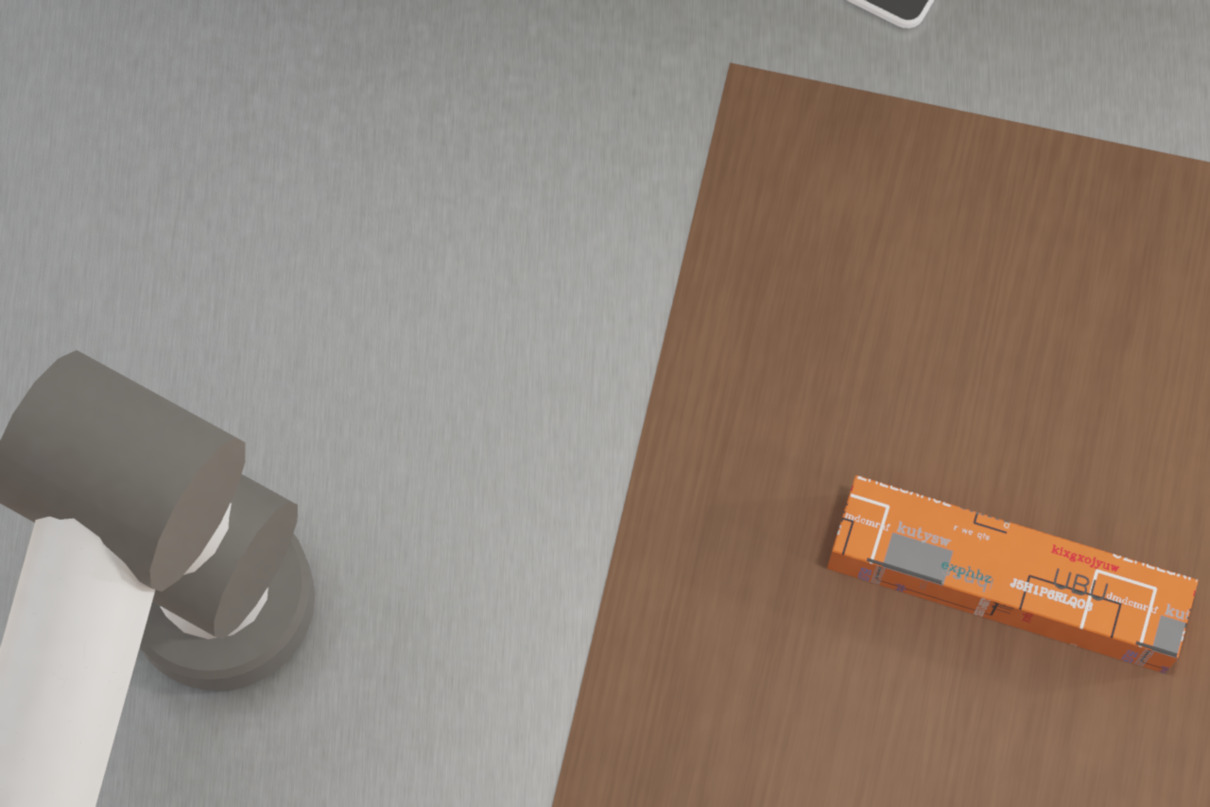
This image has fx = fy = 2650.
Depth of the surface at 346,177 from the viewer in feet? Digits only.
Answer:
5.2
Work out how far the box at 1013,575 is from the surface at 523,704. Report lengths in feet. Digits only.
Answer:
0.9
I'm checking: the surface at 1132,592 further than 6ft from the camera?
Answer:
no
